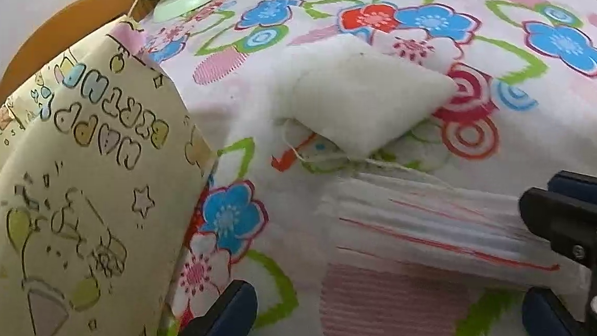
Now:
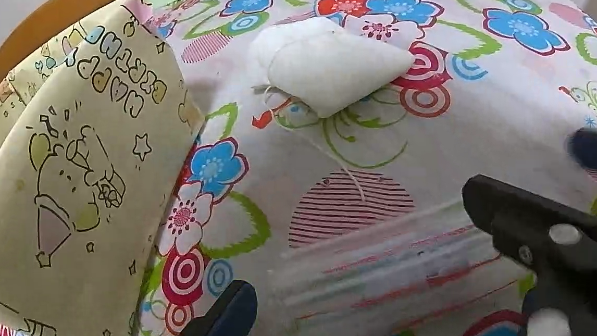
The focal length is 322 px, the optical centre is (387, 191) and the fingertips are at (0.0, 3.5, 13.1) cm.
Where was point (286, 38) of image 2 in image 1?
[308, 61]
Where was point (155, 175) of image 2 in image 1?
[161, 231]
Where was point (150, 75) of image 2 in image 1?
[147, 116]
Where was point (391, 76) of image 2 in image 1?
[431, 108]
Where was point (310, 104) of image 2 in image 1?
[338, 142]
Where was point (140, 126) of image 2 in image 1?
[138, 178]
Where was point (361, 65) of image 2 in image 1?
[396, 95]
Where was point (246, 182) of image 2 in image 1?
[267, 237]
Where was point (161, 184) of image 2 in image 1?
[169, 239]
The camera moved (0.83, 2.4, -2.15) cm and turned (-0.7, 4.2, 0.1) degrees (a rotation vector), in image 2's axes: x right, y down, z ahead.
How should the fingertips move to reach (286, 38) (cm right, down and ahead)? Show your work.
In image 1: (308, 61)
Lens distortion: too large to triangulate
Estimated depth ≈ 17.7 cm
Right of the camera ≈ -6.3 cm
Down from the camera ≈ -9.5 cm
From the fingertips = (right, down, depth) - fingertips = (-6.3, -9.5, 17.7) - (0.0, 3.5, 13.1) = (-6.3, -13.0, 4.6) cm
Between the fingers? no
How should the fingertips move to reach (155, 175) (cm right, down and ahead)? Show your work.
In image 1: (161, 231)
Lens distortion: too large to triangulate
Estimated depth ≈ 12.9 cm
Right of the camera ≈ -11.5 cm
Down from the camera ≈ -0.8 cm
From the fingertips = (right, down, depth) - fingertips = (-11.5, -0.8, 12.9) - (0.0, 3.5, 13.1) = (-11.5, -4.3, -0.2) cm
Between the fingers? no
